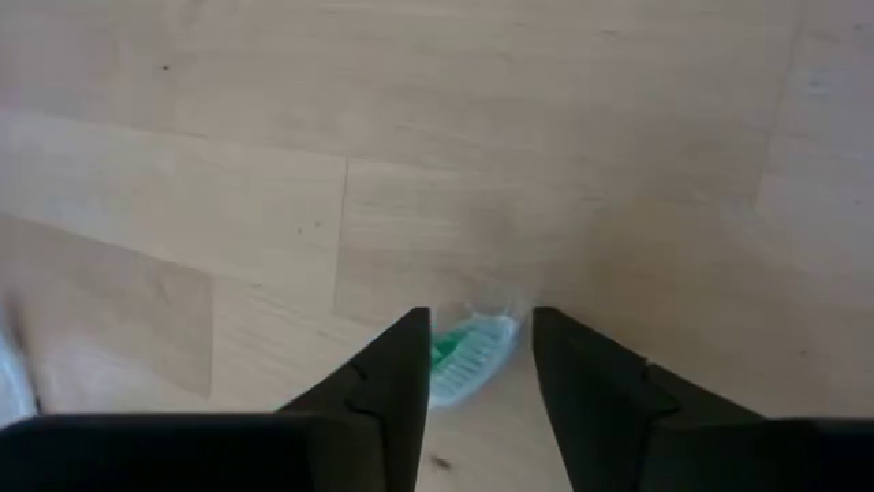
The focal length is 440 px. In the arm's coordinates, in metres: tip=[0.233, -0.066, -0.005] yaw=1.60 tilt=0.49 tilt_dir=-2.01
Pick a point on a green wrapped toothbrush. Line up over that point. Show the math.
Green wrapped toothbrush: pixel (469, 353)
Where the gripper would land: (481, 323)
Error right in the image ~ -0.002 m
Error up in the image ~ -0.007 m
Image right, in the arm's axes = (cos(yaw), sin(yaw)) = (cos(1.60), sin(1.60)) = (-0.029, 1.000)
Image up, in the arm's axes = (-sin(yaw), cos(yaw)) = (-1.000, -0.029)
Move = error right * image right + error up * image up = -0.002 * (-0.029, 1.000) + (-0.007) * (-1.000, -0.029) = (0.007, -0.002) m
Goal = tip + move = (0.233, -0.066) + (0.007, -0.002) = (0.240, -0.068) m
Length of the move = sqrt(0.007**2 + (-0.002)**2) = 0.007 m
Lined up before moving (within 0.02 m)? 0.007 < 0.02, so yes
